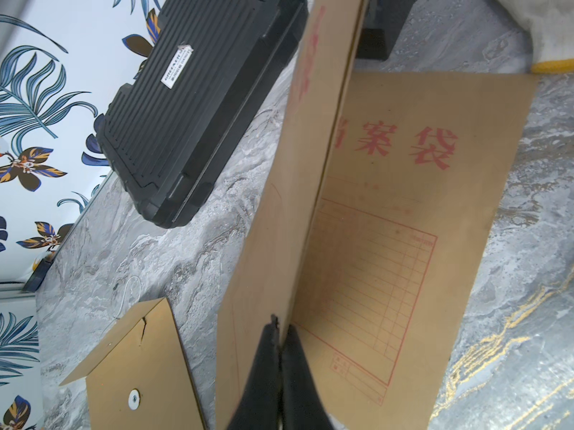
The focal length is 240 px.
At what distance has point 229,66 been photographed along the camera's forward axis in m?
0.295

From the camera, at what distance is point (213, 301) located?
13.16 inches

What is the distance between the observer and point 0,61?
13.83 inches

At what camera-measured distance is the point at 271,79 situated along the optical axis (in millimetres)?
335

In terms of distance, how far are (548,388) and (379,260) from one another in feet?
0.451

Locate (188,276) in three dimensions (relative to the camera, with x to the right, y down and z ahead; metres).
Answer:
(-0.149, 0.086, 0.364)

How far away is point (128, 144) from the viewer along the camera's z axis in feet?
1.198

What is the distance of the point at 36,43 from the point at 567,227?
2.261ft

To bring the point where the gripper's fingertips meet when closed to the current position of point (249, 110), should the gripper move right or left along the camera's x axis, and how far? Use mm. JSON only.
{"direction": "left", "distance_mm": 52}

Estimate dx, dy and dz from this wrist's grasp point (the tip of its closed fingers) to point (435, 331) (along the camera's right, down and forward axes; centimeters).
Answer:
(13.2, 5.0, 12.2)

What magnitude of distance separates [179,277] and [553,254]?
1.376 ft

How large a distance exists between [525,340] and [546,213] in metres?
0.095

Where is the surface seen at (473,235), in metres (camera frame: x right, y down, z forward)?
(0.165, 0.016, 0.217)

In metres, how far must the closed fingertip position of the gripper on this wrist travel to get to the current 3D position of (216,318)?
0.263

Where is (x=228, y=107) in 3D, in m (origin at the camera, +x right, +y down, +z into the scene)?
(-0.077, -0.133, 0.310)

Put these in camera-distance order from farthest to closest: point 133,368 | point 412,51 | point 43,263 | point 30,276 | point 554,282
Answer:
1. point 30,276
2. point 43,263
3. point 133,368
4. point 412,51
5. point 554,282

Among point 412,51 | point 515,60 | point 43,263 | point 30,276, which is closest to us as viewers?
point 515,60

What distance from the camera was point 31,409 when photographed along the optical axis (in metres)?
0.511

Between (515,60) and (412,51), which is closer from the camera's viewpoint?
(515,60)

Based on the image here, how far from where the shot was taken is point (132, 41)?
426mm

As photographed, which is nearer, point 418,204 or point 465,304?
point 465,304

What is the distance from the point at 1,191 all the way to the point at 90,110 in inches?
9.57

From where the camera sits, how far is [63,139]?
47.1 cm

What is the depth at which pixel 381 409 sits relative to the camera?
8.97 inches

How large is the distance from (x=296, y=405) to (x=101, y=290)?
1.776ft

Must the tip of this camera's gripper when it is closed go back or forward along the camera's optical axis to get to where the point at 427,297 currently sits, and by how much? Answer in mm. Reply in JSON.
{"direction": "forward", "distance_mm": 128}

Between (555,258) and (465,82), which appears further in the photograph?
(465,82)
